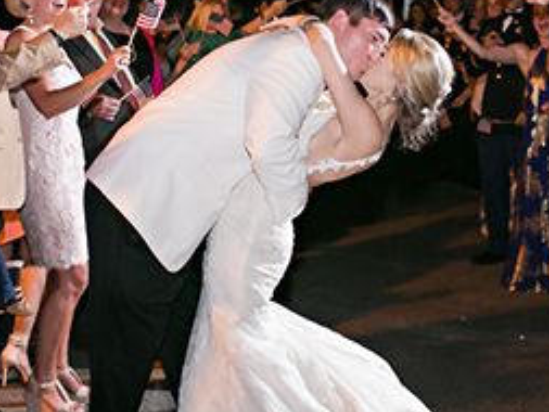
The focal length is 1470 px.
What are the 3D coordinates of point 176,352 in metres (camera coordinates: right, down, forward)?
(-0.41, 0.62, 6.23)

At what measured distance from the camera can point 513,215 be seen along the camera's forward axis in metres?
11.3

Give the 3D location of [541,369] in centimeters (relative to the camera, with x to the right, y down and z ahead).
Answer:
(154, 94, 852)

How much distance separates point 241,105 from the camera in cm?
559

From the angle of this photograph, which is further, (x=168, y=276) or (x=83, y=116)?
(x=83, y=116)

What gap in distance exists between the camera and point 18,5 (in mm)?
7258

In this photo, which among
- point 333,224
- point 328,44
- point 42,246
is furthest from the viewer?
point 333,224

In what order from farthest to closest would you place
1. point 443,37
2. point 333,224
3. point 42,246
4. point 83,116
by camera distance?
1. point 443,37
2. point 333,224
3. point 83,116
4. point 42,246

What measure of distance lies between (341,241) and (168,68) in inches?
124

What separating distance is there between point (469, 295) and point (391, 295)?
58cm

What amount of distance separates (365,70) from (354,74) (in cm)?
8

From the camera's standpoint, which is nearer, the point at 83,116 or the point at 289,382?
the point at 289,382

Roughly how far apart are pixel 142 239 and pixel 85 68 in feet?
8.73

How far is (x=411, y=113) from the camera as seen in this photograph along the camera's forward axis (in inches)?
233

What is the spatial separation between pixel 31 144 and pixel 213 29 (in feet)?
12.2

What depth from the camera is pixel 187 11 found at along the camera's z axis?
17277 millimetres

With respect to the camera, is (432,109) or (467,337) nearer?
(432,109)

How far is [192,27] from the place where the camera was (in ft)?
36.4

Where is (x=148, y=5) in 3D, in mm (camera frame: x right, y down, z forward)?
(-767, -1223, 8960)

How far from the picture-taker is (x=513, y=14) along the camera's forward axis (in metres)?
12.1

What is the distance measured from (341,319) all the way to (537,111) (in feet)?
7.25

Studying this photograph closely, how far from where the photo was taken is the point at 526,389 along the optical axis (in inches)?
316

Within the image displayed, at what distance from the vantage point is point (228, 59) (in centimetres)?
565
